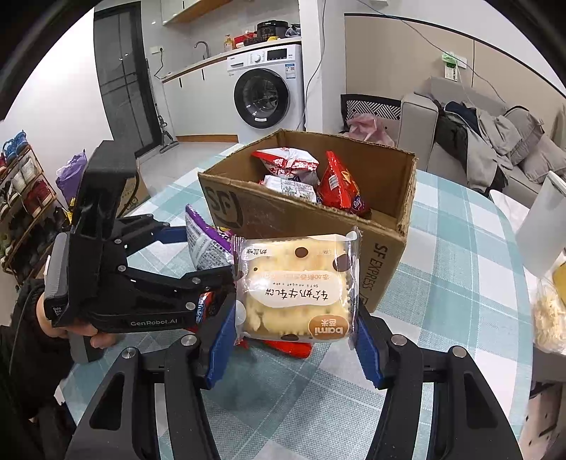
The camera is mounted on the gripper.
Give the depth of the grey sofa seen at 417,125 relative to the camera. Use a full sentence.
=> In this image, the depth of the grey sofa seen at 417,125 is roughly 81.2 centimeters.
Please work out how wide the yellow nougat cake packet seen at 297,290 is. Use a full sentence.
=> Width-wise, the yellow nougat cake packet seen at 297,290 comes in at 6.4 centimeters.
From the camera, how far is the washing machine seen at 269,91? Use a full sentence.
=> From the lens, the washing machine seen at 269,91 is about 130.9 centimeters away.
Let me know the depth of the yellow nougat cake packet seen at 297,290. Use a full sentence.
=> Measured from the camera, the yellow nougat cake packet seen at 297,290 is 10.7 centimeters away.
